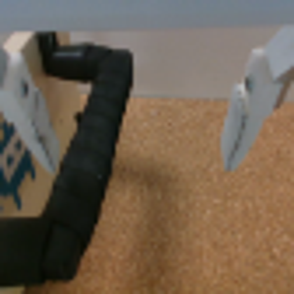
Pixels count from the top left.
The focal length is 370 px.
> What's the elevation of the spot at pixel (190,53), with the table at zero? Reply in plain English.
It's 69 mm up.
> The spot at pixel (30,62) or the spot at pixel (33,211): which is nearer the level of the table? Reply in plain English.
The spot at pixel (33,211) is lower.
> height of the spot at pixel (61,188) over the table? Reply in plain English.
It's 162 mm up.
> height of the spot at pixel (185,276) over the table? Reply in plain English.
Its height is 0 mm.
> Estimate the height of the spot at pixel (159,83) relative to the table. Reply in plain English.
It's 22 mm up.
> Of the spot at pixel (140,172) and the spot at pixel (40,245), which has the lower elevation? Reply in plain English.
The spot at pixel (140,172) is lower.
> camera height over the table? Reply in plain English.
It's 311 mm up.
